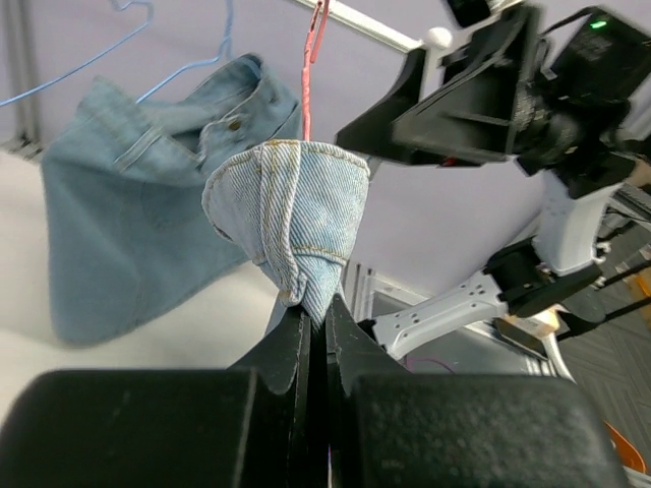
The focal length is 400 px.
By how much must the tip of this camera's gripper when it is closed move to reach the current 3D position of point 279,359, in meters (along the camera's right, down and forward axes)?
(-0.008, 0.004, -0.067)

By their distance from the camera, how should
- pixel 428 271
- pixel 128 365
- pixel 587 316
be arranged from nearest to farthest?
pixel 128 365, pixel 428 271, pixel 587 316

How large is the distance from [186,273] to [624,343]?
3244 mm

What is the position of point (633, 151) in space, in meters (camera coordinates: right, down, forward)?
(0.271, -0.085, 0.347)

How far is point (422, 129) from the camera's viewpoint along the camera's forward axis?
9.66 inches

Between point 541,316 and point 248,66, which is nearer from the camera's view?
point 248,66

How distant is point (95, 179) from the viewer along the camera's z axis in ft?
1.332

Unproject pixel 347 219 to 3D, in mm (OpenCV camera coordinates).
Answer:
(7, -10, 133)

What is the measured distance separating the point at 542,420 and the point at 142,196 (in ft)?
1.593

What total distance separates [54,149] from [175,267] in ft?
0.789

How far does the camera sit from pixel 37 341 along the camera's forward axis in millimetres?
564

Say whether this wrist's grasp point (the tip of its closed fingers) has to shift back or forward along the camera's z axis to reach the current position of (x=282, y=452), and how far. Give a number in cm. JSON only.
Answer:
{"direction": "back", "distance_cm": 9.6}

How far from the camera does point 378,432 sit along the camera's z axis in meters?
0.032

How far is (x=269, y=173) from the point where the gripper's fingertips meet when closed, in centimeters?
5.1

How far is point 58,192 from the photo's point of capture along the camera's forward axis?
15.38 inches

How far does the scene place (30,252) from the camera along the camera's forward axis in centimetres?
65.0

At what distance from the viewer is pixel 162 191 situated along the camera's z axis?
459mm

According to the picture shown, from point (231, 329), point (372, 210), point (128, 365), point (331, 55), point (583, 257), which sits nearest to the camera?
point (583, 257)

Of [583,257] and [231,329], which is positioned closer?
[583,257]

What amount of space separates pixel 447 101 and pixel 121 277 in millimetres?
458

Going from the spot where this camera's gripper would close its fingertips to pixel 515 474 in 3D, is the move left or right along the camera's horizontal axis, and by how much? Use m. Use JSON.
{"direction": "right", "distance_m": 0.016}

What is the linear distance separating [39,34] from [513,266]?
900 millimetres

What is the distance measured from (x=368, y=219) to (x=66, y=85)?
2.170 ft

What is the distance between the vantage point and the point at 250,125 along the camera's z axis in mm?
534

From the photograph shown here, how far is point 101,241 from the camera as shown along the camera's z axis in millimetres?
459

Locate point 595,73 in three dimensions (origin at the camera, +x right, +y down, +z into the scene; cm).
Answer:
(20.1, -13.0, 29.3)

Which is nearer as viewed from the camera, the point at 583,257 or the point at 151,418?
the point at 151,418
